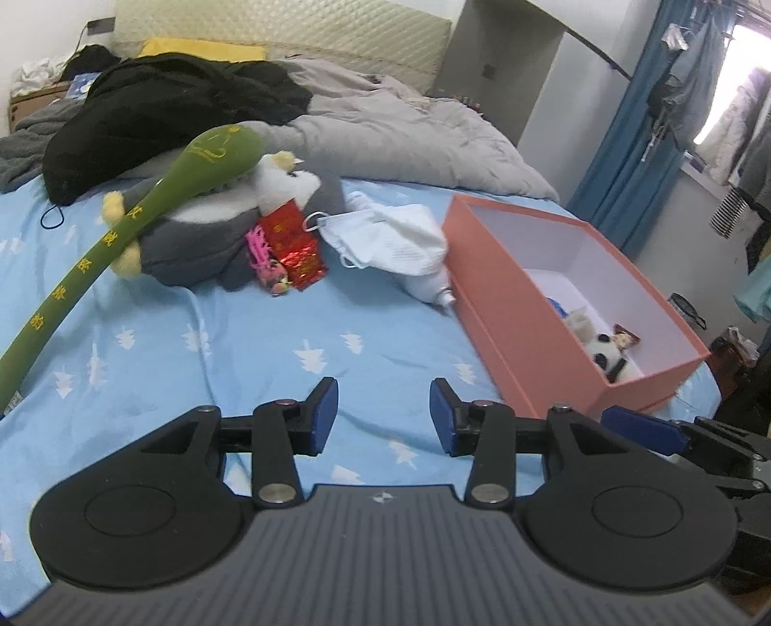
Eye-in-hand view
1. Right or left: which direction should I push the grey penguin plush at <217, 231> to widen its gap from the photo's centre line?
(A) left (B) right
A
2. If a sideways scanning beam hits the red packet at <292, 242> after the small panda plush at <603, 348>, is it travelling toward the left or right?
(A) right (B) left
B
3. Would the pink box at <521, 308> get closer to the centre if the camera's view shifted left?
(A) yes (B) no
B
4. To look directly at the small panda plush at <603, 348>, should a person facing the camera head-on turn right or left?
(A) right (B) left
B
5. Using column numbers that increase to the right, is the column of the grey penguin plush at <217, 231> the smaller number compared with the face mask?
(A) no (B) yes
B
